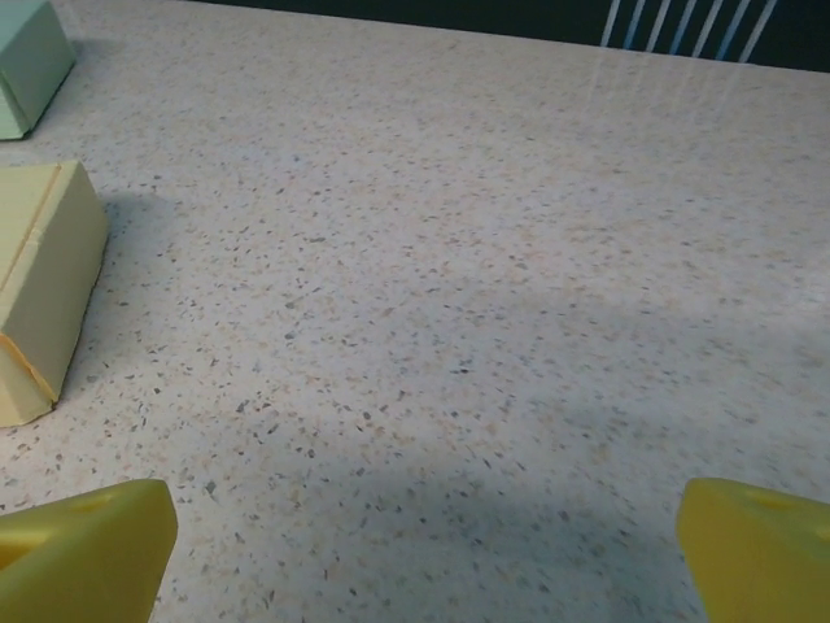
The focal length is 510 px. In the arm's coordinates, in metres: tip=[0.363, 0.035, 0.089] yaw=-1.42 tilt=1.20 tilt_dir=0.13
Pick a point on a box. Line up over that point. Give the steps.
Box: pixel (53, 219)
Going straight down, the gripper lands at: (411, 608)
Gap right in the image ≈ -0.143 m
Gap up in the image ≈ 0.124 m
Image right, in the arm's axes = (cos(yaw), sin(yaw)) = (cos(-1.42), sin(-1.42)) = (0.150, -0.989)
Image up, in the arm's axes = (-sin(yaw), cos(yaw)) = (0.989, 0.150)
Move = gap right × image right + gap up × image up = -0.143 × (0.150, -0.989) + 0.124 × (0.989, 0.150) = (0.101, 0.160) m
New position = tip + move = (0.363, 0.035) + (0.101, 0.160) = (0.464, 0.195) m
Distance to move = √(0.101² + 0.160²) = 0.189 m
Lined up before moving (within 0.02 m)? 0.189 ≥ 0.02, so no
